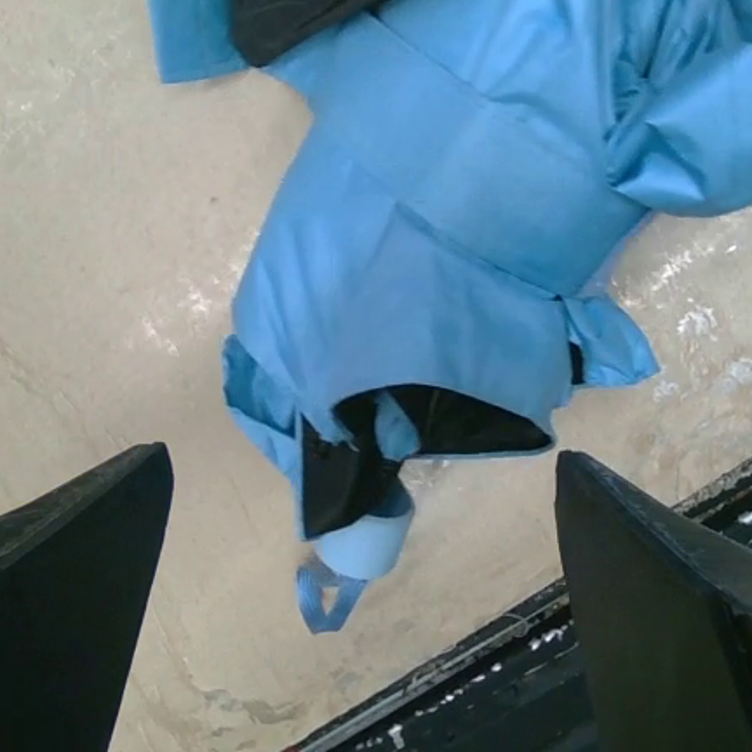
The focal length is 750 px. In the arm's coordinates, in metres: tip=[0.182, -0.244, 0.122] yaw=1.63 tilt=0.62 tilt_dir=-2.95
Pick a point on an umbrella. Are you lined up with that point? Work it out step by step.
Umbrella: pixel (559, 98)
Where the gripper would land, going straight down: (384, 390)
Error right in the image ≈ 0.039 m
Error up in the image ≈ 0.072 m
Image right, in the arm's axes = (cos(yaw), sin(yaw)) = (cos(1.63), sin(1.63)) = (-0.059, 0.998)
Image up, in the arm's axes = (-sin(yaw), cos(yaw)) = (-0.998, -0.059)
Move = error right * image right + error up * image up = 0.039 * (-0.059, 0.998) + 0.072 * (-0.998, -0.059) = (-0.074, 0.035) m
Goal = tip + move = (0.182, -0.244) + (-0.074, 0.035) = (0.108, -0.209) m
Length of the move = sqrt((-0.074)^2 + 0.035^2) = 0.082 m
Lined up (within 0.02 m)? 0.082 >= 0.02, so no
